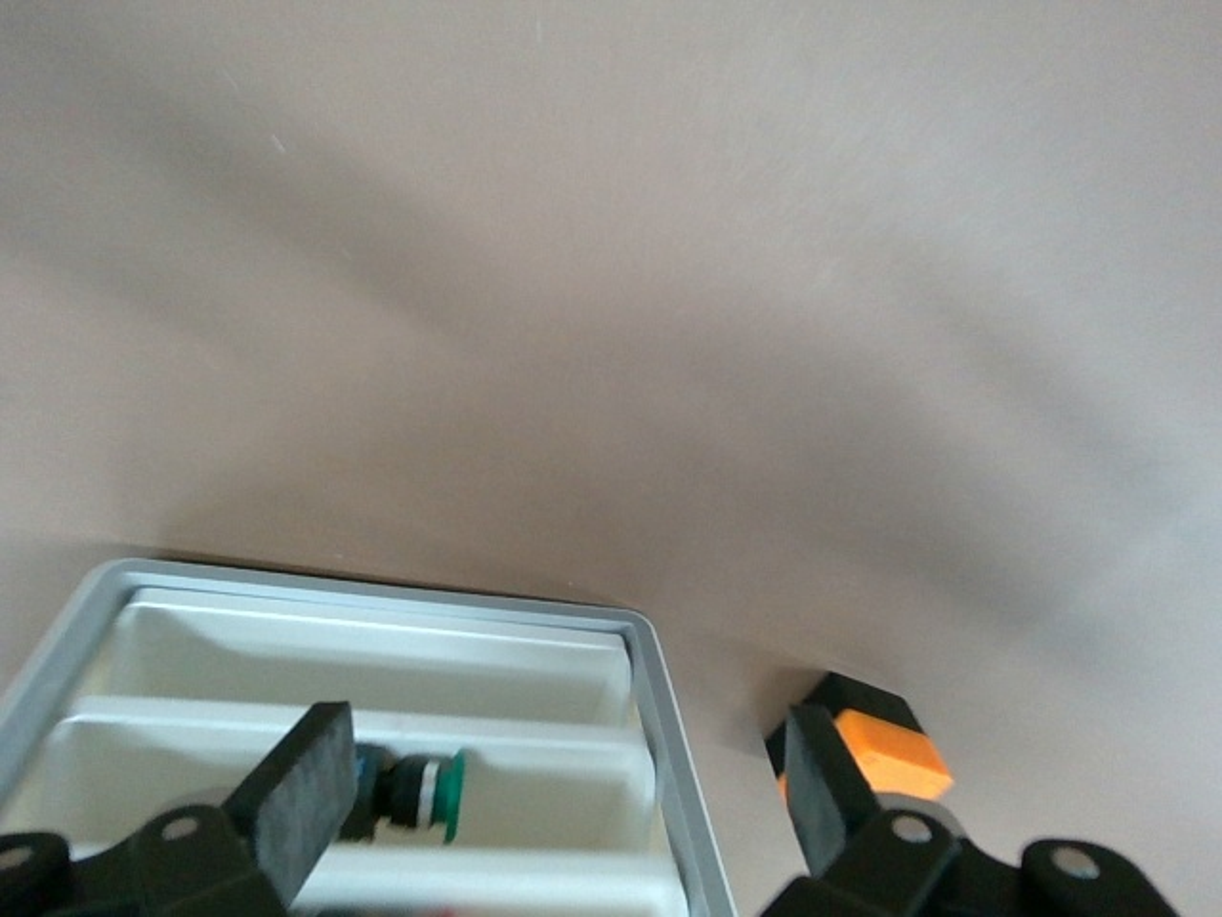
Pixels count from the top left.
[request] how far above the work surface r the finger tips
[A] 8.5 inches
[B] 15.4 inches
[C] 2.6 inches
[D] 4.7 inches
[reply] [A] 8.5 inches
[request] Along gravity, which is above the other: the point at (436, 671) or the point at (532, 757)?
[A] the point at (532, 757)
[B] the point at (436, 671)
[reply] [A] the point at (532, 757)
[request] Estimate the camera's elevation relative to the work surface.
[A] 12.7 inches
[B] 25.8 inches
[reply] [A] 12.7 inches
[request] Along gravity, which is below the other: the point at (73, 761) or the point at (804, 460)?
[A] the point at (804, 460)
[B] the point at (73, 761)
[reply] [A] the point at (804, 460)
